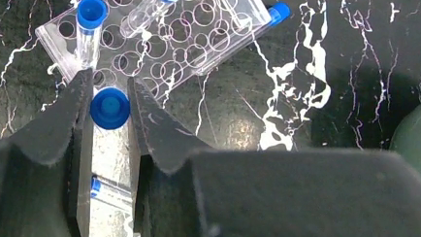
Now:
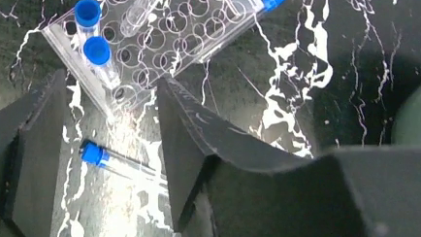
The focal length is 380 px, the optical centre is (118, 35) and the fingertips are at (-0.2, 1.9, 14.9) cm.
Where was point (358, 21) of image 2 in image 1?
[356, 40]
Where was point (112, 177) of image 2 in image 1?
[101, 208]
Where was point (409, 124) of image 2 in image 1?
[407, 147]
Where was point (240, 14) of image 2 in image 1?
[244, 26]
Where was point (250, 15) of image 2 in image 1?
[255, 28]
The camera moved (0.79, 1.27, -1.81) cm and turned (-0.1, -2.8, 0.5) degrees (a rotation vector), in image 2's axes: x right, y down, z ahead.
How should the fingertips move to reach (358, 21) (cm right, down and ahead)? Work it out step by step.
Match in image 1: (356, 40)
Lens distortion: small
Without the rotation = (356, 40) rotated by (0.1, 2.8, -0.5) degrees = (383, 37)
Disparity in x = 383 − 358 = 25 px
Pixels from centre = 383 − 118 = 265 px
Depth = (focal length × move right − pixels from centre × move ahead) ÷ disparity = (380 × 0.79 − 265 × (-1.81)) ÷ 25 = (300.2 − (-479.65)) ÷ 25 = 779.85 ÷ 25 = 31.2 cm
Right of the camera ≈ 20.0 cm
Down from the camera ≈ -1.1 cm
Offset = (right, down, depth) − fingertips = (20.0, -1.1, 31.2) − (-0.2, 1.9, 14.9) = (20.2, -3.0, 16.3) cm
If I closed now, would that point be between the fingertips? no
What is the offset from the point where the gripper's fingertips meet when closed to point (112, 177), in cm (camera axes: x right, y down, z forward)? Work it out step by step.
Match in image 1: (101, 208)
Lens distortion: small
Without the rotation = (101, 208) rotated by (0.1, 2.8, -0.5) degrees = (121, 207)
Disparity in y = 207 − 177 = 30 px
Pixels from centre = 207 − 35 = 172 px
Depth = (focal length × move down − pixels from centre × move ahead) ÷ disparity = (380 × 1.27 − 172 × (-1.81)) ÷ 30 = (482.6 − (-311.32)) ÷ 30 = 793.92 ÷ 30 = 26.5 cm
Right of the camera = (x − centre x) × depth ÷ focal length = (112 − 118) × 26.5 ÷ 380 = -0.4 cm
Down from the camera = (y − centre y) × depth ÷ focal length = (177 − 35) × 26.5 ÷ 380 = 9.9 cm
Offset = (right, down, depth) − fingertips = (-0.4, 9.9, 26.5) − (-0.2, 1.9, 14.9) = (-0.2, 8.0, 11.6) cm
If I closed now, would that point be between the fingertips? no
